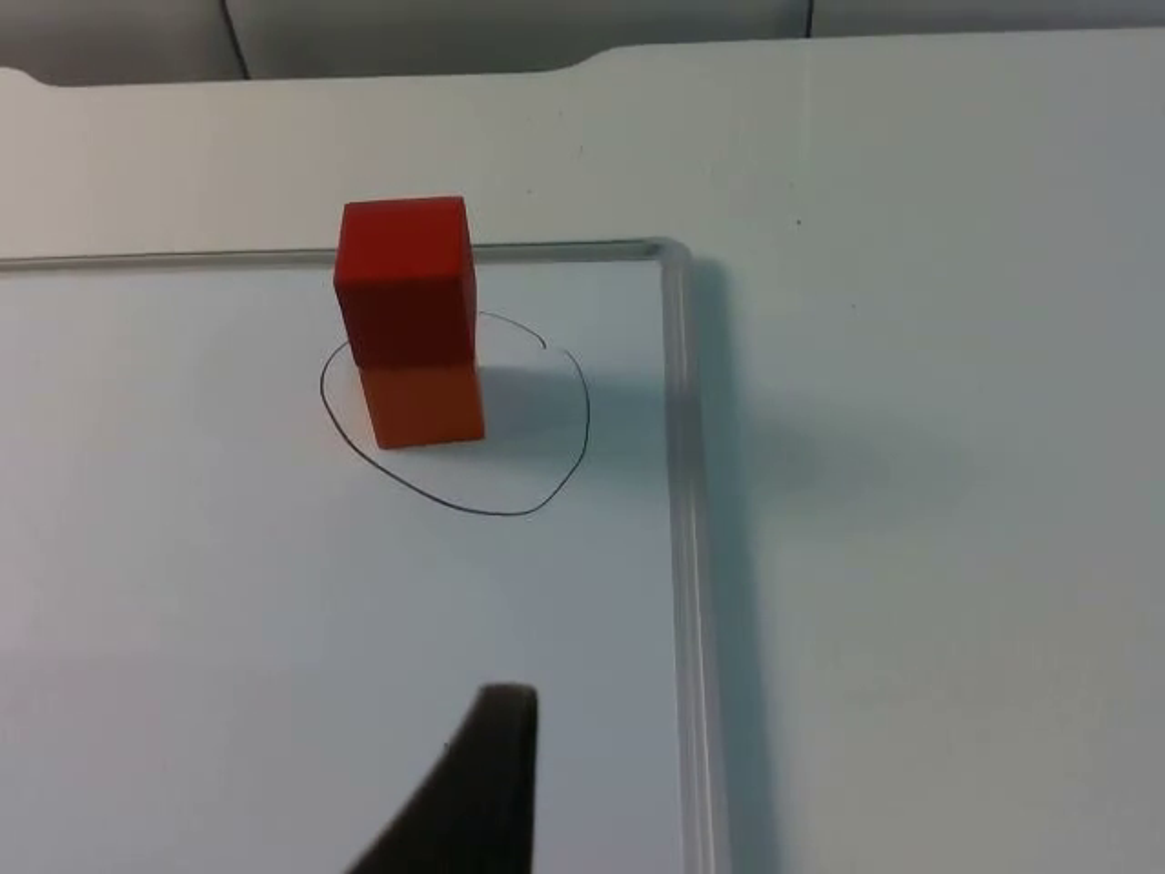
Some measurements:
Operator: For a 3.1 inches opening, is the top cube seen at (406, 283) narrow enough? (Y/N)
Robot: Y
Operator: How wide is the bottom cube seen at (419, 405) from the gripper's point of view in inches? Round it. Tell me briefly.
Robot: Somewhere near 2 inches.
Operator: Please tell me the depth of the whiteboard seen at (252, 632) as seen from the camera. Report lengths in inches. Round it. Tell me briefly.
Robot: 17 inches.
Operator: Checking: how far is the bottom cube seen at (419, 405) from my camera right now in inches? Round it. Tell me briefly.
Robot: I'd say 19 inches.
